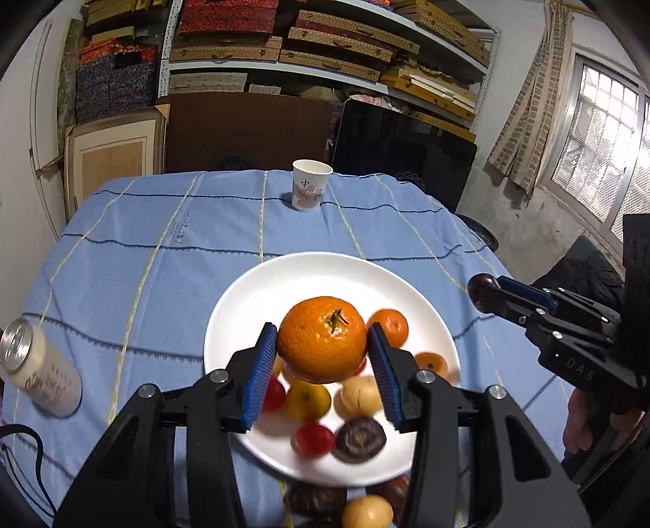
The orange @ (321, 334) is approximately 40 mm in width.
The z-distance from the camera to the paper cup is 402 mm.
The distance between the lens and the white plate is 275 mm.
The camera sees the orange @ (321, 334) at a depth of 104 mm.
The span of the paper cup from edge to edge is 58 mm.
